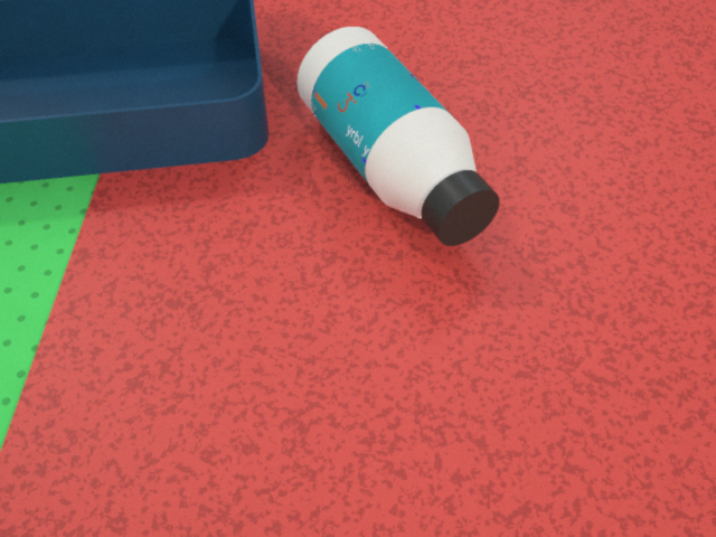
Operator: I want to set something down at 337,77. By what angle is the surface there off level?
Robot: approximately 39 deg
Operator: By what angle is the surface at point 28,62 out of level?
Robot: approximately 0 deg
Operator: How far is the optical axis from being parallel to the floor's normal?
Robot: approximately 39 deg
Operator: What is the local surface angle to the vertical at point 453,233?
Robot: approximately 0 deg
